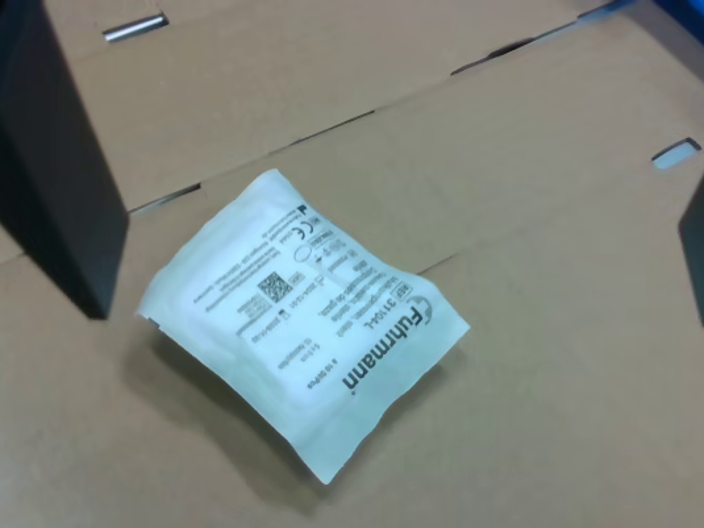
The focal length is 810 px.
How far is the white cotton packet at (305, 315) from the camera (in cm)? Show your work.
True size ≈ 8.1 cm
Edges: (205, 224), (395, 398)
Size in the image = √((395 - 205)² + (398 - 224)²) = 258 px
Depth = focal length × true size / size in the image = 810 × 8.1 / 258 = 25.4 cm
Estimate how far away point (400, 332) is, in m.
0.251
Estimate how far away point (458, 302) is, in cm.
29.4
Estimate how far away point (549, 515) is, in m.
0.258
